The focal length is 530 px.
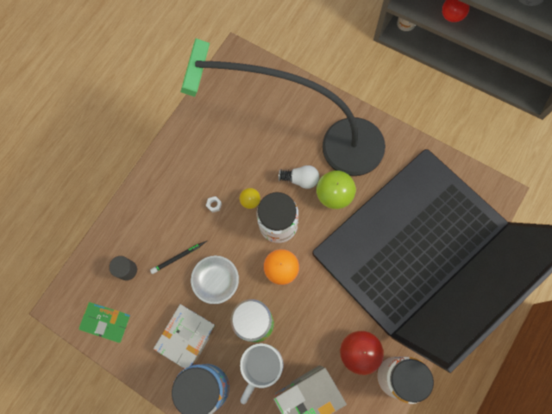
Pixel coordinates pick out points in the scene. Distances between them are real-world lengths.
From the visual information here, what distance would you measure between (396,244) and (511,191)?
245 millimetres

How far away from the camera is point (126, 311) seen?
3.186 feet

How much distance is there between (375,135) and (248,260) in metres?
0.344

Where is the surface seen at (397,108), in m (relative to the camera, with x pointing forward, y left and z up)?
(1.788, -0.404, 0.331)

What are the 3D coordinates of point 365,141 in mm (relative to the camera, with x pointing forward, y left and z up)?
(1029, -172, 128)

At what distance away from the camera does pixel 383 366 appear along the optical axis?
88.4cm

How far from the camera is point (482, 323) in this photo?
787mm

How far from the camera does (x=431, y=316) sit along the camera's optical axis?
89.7 centimetres

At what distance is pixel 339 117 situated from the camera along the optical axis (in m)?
1.063

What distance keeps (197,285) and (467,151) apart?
113.4 centimetres

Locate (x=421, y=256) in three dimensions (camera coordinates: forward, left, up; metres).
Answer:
(0.971, -0.263, -0.090)

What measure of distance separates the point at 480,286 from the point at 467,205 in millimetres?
182

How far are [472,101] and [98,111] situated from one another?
127.4 centimetres

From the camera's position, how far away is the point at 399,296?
0.954m

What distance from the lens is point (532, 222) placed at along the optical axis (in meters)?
1.673

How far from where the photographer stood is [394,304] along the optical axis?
0.950 m

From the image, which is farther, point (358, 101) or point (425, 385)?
point (358, 101)

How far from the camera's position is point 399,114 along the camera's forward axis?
1.782 metres

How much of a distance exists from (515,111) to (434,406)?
0.974 meters
